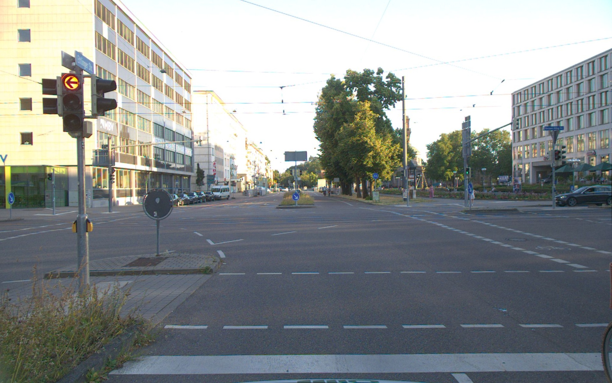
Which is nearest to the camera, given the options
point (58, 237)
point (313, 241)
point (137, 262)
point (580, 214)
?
point (137, 262)

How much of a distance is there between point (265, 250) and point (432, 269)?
477cm

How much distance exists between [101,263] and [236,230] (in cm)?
850

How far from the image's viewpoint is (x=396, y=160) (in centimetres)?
6031

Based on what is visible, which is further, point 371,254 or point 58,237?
point 58,237

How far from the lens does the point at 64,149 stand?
5237 centimetres

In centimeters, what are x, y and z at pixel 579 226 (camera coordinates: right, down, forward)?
(987, 132, 1894)

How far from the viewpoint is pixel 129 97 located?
64.1 metres

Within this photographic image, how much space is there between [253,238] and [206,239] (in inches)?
59.9

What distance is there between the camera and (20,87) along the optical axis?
52.2m

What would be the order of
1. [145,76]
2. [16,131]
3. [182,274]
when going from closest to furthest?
[182,274], [16,131], [145,76]

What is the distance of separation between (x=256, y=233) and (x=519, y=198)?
37.1 metres

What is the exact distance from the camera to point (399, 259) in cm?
1155

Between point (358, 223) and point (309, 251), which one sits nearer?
point (309, 251)

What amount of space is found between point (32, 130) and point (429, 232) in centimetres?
4795

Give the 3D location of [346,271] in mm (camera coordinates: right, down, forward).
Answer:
(678, 1534, 9970)

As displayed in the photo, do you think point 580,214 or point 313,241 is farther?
point 580,214

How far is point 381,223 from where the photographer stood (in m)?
21.1

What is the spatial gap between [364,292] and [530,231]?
1159 centimetres

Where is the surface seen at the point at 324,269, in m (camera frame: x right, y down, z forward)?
(0.28, 1.53, 10.23)

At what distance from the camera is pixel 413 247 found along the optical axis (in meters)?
13.9

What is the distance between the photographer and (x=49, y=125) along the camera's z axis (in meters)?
52.3

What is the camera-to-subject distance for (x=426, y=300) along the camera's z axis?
24.3 feet
